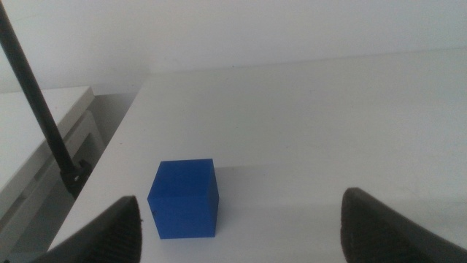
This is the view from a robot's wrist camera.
Lining my fingers up with the black rod near (10, 43) takes a sideways move of 24.8 cm left.
To line up on the black rod near (10, 43), the camera view shows the gripper should go up.
The lateral move that lines the hand up with the blue cube near (184, 193) is 4.2 cm left.
Moving straight along its axis, the tool tip reaches the level of the blue cube near (184, 193) after 11.9 cm.
